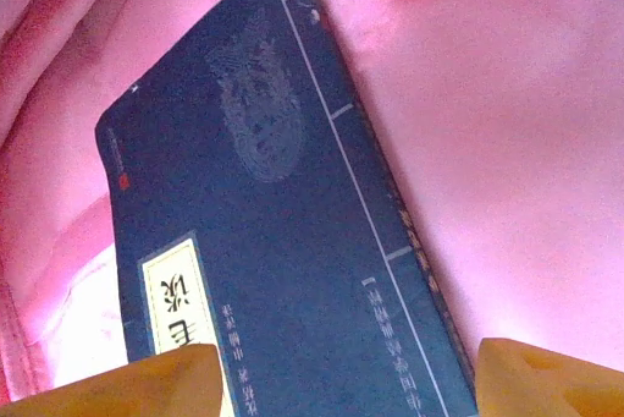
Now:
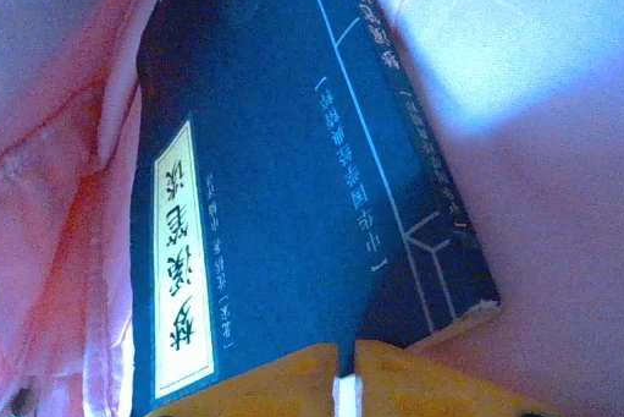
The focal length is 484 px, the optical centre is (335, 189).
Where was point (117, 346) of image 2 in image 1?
[36, 343]
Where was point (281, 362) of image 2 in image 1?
on the gripper
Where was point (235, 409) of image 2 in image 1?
on the gripper
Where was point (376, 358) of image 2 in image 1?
on the gripper
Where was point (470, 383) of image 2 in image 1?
on the gripper
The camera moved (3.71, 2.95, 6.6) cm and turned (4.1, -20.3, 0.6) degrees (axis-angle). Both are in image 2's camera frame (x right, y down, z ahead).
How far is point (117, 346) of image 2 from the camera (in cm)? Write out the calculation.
Match in image 1: (36, 343)
Lens distortion: small
With the camera's turn undone = (36, 343) rotated by (-4.1, 20.3, -0.6) degrees = (235, 361)
Shift in x = 235 - 117 = 118 px
Pixels from centre = 235 - 335 = -100 px
Depth = (focal length * move right - pixels from centre * move ahead) / shift = (484 * 3.71 - (-100) * 6.6) / 118 = (1795.64 - (-660)) / 118 = 2455.64 / 118 = 20.8 cm
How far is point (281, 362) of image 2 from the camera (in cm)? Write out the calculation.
Match in image 1: it moves with the camera, so can't triangulate
Depth ≈ 8.1 cm
